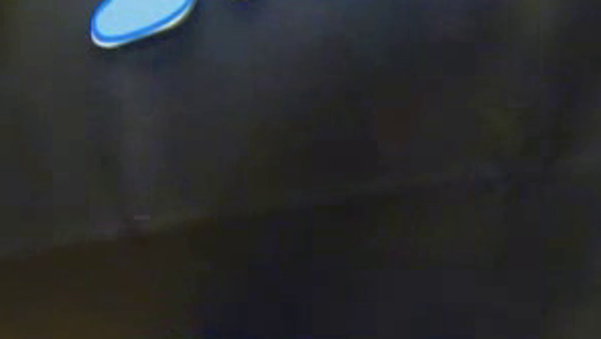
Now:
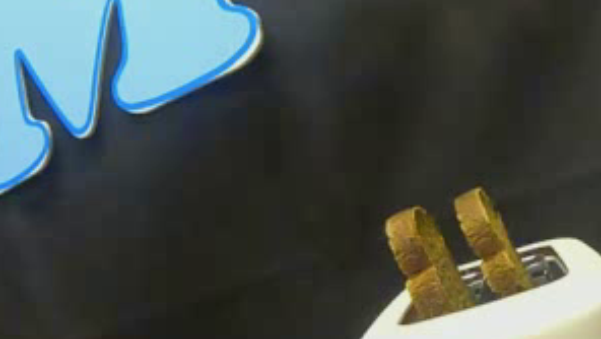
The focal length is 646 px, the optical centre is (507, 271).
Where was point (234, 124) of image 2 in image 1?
[430, 14]
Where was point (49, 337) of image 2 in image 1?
[129, 221]
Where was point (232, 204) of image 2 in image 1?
[409, 100]
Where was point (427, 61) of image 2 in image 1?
out of view
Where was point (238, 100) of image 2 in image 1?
out of view
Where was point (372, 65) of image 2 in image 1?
out of view
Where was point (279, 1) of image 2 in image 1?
out of view
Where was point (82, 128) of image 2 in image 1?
out of view
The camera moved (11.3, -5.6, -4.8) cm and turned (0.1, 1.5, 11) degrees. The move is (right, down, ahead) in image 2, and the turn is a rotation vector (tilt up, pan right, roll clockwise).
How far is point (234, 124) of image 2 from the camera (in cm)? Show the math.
In image 1: (430, 14)
Lens distortion: too large to triangulate
Depth by eye ≈ 45.8 cm
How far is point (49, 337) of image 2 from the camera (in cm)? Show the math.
In image 1: (129, 221)
Lens distortion: too large to triangulate
Depth by eye ≈ 50.5 cm
